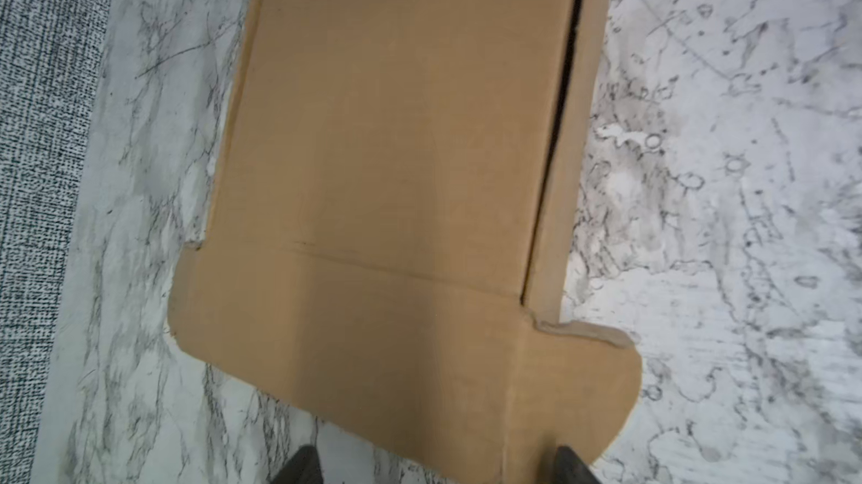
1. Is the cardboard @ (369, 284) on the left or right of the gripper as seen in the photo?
left
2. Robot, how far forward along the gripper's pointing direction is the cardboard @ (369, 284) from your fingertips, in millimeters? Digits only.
36
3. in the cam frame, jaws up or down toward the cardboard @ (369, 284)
up
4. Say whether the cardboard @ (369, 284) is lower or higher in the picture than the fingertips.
higher
